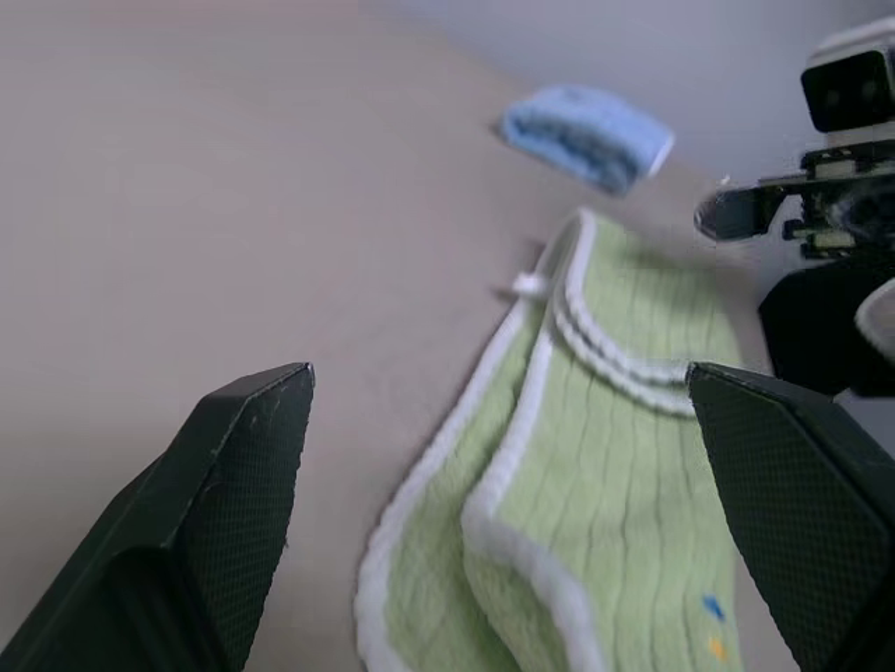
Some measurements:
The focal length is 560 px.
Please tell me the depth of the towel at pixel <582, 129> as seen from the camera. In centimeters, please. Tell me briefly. Looking through the camera, the towel at pixel <582, 129> is about 52.5 centimeters away.
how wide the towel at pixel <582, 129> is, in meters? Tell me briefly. The towel at pixel <582, 129> is roughly 0.146 meters across.
